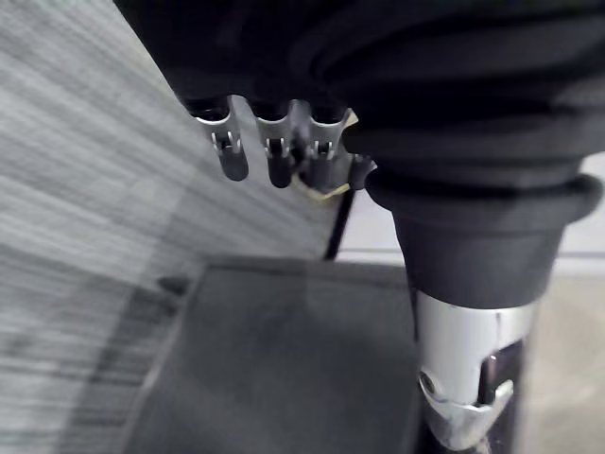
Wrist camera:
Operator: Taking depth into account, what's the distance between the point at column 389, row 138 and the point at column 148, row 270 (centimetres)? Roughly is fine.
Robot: It's about 63cm.
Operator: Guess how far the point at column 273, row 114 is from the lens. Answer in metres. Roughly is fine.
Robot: It's about 0.15m away.
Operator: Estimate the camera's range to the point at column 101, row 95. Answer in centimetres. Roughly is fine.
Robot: Roughly 54cm from the viewpoint.
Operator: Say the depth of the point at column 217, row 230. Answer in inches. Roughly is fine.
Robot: About 27in from the camera.
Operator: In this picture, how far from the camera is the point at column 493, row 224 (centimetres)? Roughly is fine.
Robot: The camera is 6cm from the point at column 493, row 224.
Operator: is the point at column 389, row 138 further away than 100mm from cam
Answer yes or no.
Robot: no
